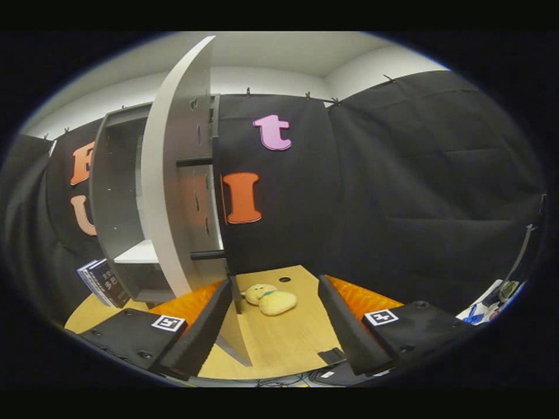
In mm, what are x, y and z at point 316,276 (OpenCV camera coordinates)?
(242, 493, 1142)

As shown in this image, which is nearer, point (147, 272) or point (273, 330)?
point (273, 330)

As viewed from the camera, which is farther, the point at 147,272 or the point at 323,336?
the point at 147,272

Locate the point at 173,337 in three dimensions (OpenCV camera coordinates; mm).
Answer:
(-47, 65, 56)

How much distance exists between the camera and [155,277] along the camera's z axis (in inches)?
27.04

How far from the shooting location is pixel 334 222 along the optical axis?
113.4 cm

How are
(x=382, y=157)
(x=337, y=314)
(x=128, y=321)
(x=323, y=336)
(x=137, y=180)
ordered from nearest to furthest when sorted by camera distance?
(x=128, y=321), (x=337, y=314), (x=323, y=336), (x=137, y=180), (x=382, y=157)

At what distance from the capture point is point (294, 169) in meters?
1.054

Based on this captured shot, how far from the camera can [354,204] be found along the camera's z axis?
1.103 metres

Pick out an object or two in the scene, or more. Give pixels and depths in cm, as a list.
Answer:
- yellow plush toy (271,300): 64.2 cm
- grey cabinet (118,198): 49.5 cm
- table (290,343): 44.1 cm
- white shelf (141,255): 50.0 cm

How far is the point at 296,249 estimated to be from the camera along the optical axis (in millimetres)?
1093

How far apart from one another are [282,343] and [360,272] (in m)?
0.815

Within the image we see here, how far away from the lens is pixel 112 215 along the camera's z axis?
0.446m

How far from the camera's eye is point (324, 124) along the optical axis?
1.095 metres

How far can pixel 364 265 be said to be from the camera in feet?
3.494

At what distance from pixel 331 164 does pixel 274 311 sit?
962 millimetres

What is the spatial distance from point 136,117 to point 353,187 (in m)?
1.157

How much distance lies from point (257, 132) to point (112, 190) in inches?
31.58
